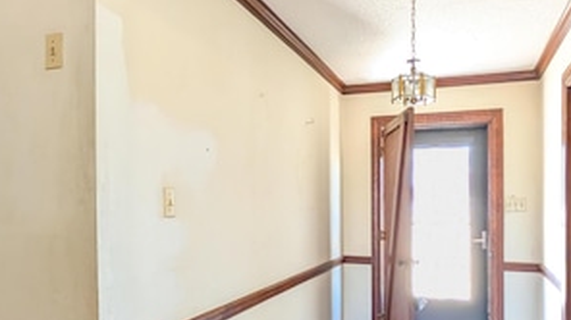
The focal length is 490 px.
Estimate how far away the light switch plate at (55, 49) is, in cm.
154.4
